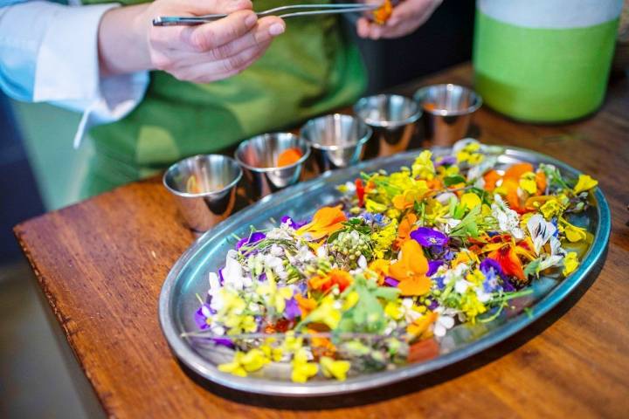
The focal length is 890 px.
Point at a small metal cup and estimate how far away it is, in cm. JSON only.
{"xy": [209, 186], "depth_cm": 73.4}
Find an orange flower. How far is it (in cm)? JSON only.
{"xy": [411, 270], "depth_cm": 58.8}
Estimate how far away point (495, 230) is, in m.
0.623
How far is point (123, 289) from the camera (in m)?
0.635
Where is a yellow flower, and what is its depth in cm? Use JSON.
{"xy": [245, 362], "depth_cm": 54.6}
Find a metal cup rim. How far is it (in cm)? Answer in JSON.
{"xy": [203, 193], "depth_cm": 68.7}
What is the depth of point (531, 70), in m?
0.775
